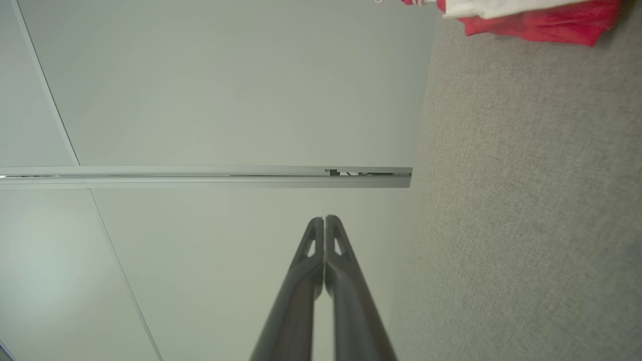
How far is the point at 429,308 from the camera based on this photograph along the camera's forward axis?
306 mm

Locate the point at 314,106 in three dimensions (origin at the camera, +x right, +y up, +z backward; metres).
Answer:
(-0.013, 0.251, -0.663)

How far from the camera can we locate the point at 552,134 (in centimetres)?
14.2

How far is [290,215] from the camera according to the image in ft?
2.632

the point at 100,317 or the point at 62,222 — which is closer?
the point at 62,222

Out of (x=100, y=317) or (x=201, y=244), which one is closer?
(x=201, y=244)

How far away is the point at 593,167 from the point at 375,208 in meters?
0.670

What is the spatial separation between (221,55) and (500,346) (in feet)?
2.459

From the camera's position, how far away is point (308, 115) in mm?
673

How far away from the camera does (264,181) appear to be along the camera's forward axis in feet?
2.489

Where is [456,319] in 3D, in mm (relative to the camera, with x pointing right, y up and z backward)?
(134, -117, -239)

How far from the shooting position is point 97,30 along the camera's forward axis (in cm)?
59.1

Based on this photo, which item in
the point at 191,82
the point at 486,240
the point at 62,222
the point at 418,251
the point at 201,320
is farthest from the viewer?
the point at 201,320

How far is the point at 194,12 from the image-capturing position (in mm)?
580

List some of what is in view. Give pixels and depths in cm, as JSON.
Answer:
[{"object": "garment", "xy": [526, 17], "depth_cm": 13.0}]

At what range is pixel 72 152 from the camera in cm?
72.2

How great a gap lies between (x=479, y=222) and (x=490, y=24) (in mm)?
145
